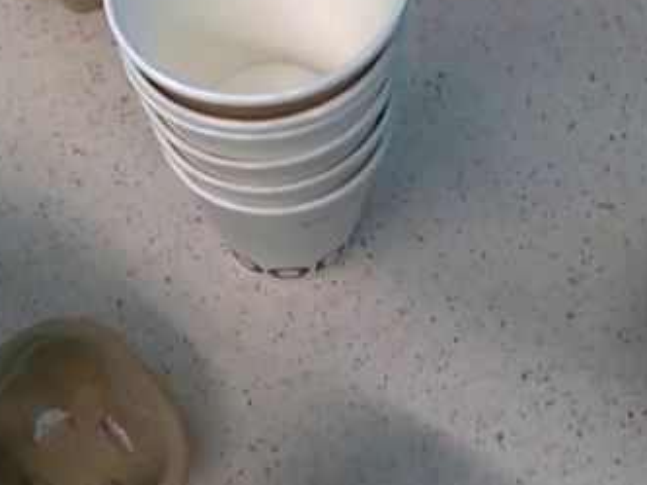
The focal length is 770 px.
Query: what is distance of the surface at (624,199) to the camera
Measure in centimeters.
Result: I'd say 39.0 cm.
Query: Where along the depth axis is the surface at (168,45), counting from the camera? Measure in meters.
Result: Depth: 0.246 m.
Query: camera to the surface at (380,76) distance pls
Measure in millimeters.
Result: Approximately 229 mm.
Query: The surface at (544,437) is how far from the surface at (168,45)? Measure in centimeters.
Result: My estimate is 23.3 cm.
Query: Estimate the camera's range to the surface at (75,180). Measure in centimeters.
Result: About 39.6 cm from the camera.
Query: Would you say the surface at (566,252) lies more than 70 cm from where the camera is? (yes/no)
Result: No
